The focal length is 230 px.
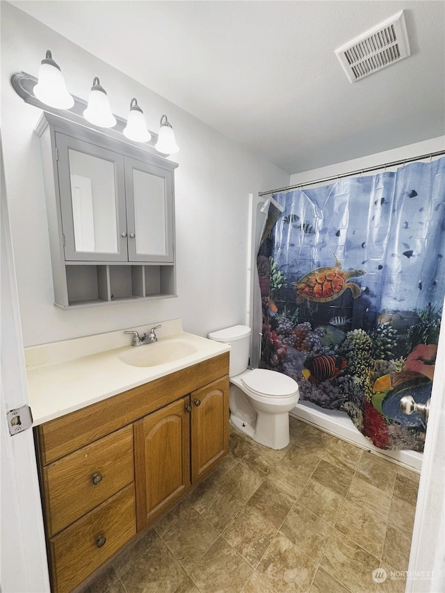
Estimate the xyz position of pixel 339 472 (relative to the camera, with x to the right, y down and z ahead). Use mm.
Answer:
(763, 1146, 1513)

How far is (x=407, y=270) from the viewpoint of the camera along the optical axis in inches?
57.4

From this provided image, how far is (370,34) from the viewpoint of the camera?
1037 mm

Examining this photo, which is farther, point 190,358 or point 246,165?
point 246,165

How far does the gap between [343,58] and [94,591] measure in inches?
104

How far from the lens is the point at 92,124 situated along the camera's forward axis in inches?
43.8

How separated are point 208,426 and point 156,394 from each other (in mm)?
476

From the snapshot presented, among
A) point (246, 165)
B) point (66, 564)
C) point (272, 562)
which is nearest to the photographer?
point (66, 564)

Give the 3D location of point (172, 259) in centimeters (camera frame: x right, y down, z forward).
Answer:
(-30, -22, 142)

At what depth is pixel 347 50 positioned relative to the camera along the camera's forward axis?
3.66ft

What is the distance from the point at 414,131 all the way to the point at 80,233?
2.36 metres

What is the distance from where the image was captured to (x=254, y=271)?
226 centimetres

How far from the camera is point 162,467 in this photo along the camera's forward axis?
1.11 meters

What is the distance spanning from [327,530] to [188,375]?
3.44ft

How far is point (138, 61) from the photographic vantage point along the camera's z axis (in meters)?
1.20

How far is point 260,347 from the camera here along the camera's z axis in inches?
90.3

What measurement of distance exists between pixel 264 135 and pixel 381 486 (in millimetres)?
2541

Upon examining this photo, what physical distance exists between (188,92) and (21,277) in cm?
139

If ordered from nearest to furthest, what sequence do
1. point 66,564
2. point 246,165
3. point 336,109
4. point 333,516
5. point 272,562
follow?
point 66,564 → point 272,562 → point 333,516 → point 336,109 → point 246,165

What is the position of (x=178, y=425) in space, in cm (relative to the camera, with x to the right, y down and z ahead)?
(-22, 64, 116)

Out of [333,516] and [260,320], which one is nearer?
[333,516]

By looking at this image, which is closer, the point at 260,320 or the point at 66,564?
the point at 66,564

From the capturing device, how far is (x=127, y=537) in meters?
1.00
